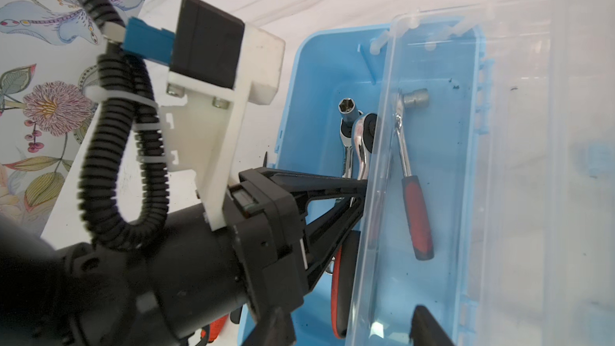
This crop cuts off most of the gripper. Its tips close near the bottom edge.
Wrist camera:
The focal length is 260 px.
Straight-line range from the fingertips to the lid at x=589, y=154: 23 cm.
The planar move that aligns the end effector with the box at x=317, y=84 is 2 cm to the left and 4 cm up.
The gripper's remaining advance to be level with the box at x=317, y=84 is 22 cm.
